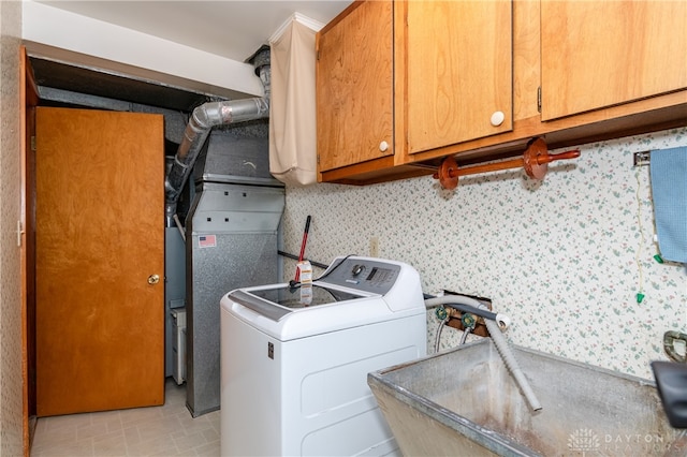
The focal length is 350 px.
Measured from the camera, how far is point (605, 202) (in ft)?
3.79

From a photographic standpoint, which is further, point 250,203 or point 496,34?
point 250,203

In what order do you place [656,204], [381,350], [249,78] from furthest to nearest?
[249,78]
[381,350]
[656,204]

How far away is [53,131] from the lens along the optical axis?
2.61 metres

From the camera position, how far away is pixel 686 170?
968 mm

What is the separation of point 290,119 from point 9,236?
1428 millimetres

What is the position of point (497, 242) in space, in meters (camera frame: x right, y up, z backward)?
(0.66, -0.06, -1.47)

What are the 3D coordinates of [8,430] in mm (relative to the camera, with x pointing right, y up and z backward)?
(-1425, -859, -1466)

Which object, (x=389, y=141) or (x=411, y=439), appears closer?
(x=411, y=439)

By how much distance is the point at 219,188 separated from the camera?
105 inches

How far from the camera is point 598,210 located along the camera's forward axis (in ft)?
3.85

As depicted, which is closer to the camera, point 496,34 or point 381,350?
point 496,34

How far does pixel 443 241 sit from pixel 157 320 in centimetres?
243

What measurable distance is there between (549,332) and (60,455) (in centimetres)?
289

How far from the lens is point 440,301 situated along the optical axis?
1.56 meters

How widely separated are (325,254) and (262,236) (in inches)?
27.5

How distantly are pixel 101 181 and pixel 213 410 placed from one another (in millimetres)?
1993

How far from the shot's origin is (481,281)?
5.00 feet

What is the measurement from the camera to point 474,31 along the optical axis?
113 centimetres

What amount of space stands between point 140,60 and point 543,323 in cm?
260

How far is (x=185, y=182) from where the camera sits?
315cm

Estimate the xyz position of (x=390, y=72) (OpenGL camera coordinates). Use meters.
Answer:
(0.20, 0.65, -1.45)

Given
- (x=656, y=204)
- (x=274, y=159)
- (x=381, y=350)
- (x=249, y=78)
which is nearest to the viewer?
(x=656, y=204)
